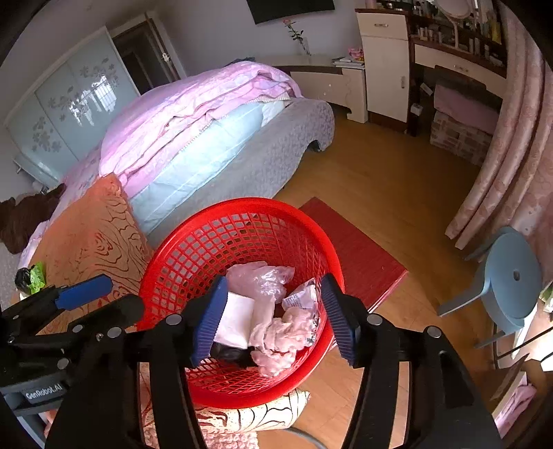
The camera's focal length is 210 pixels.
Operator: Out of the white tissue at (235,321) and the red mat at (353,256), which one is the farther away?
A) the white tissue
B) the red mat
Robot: B
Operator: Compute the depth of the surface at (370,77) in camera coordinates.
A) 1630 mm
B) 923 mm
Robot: B
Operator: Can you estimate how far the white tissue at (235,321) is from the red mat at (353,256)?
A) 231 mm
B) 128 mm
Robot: A
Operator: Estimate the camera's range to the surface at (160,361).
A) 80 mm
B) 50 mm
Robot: B
